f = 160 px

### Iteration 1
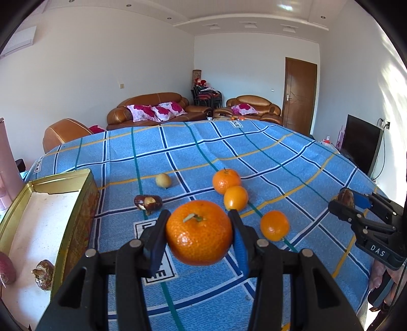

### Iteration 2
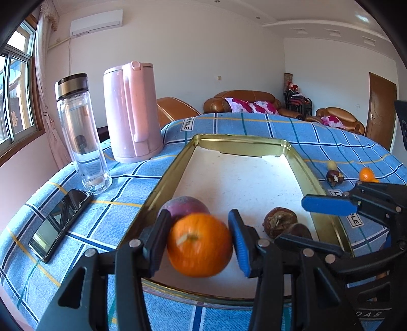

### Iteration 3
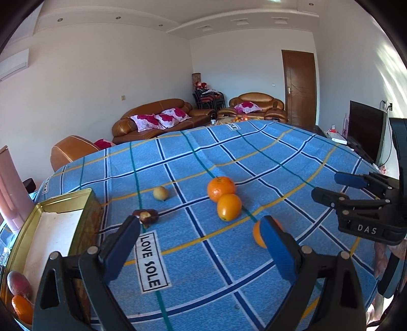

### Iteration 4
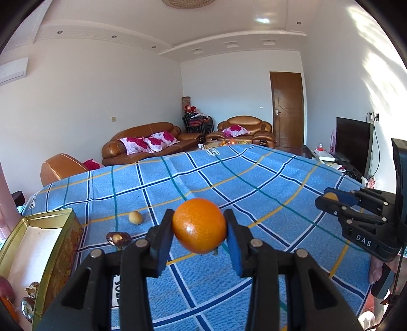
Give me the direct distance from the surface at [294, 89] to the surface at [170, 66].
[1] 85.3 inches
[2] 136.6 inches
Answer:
[2]
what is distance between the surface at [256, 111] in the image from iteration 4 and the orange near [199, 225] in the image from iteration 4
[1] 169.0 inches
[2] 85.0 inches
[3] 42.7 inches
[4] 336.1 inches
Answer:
[1]
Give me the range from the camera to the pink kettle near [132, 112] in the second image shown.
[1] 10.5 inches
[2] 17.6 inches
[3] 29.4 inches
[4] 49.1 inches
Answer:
[1]
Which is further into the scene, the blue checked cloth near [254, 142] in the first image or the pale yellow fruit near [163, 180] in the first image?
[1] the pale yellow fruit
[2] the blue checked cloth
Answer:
[2]
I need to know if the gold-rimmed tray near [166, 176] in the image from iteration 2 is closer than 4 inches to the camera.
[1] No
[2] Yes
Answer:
[1]
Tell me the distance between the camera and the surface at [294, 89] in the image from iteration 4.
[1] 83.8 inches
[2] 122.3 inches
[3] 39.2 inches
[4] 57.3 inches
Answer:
[2]
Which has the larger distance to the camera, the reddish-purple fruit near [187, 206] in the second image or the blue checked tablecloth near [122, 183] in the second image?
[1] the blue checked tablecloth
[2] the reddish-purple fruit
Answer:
[1]
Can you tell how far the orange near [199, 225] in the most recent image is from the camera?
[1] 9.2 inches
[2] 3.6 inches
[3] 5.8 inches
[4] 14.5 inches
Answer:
[2]
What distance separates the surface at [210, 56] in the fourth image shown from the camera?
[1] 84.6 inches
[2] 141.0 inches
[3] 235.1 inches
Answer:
[2]
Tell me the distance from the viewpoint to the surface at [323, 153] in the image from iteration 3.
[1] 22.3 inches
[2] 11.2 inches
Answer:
[2]
